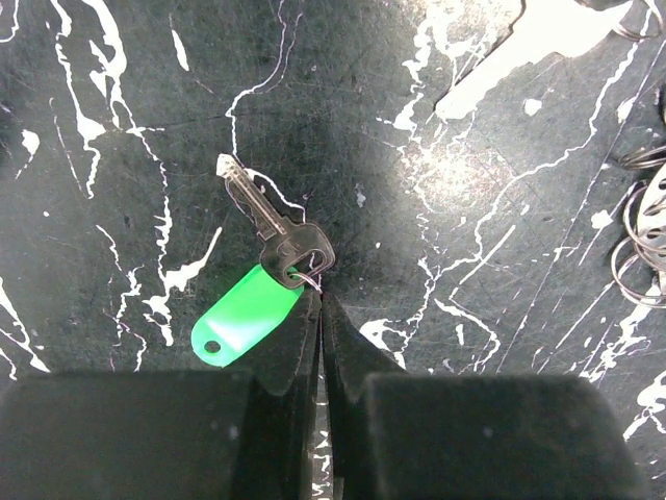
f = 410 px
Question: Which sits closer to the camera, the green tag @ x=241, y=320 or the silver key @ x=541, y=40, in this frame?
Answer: Out of the green tag @ x=241, y=320 and the silver key @ x=541, y=40, closest to the camera is the silver key.

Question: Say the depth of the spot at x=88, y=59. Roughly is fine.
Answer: The spot at x=88, y=59 appears at a camera distance of 12 cm.

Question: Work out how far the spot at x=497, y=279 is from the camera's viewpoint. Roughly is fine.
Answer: In camera coordinates, the spot at x=497, y=279 has a depth of 15 cm.

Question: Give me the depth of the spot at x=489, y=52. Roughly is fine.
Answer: The estimated depth of the spot at x=489, y=52 from the camera is 11 cm.

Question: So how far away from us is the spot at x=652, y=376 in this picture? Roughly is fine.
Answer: In camera coordinates, the spot at x=652, y=376 has a depth of 17 cm.

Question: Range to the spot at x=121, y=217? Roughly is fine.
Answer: The spot at x=121, y=217 is at a depth of 14 cm.

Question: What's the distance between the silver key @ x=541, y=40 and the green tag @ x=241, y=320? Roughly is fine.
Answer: The real-world distance between the silver key @ x=541, y=40 and the green tag @ x=241, y=320 is approximately 13 cm.

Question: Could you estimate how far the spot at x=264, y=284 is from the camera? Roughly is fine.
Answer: The depth at the spot at x=264, y=284 is 15 cm.

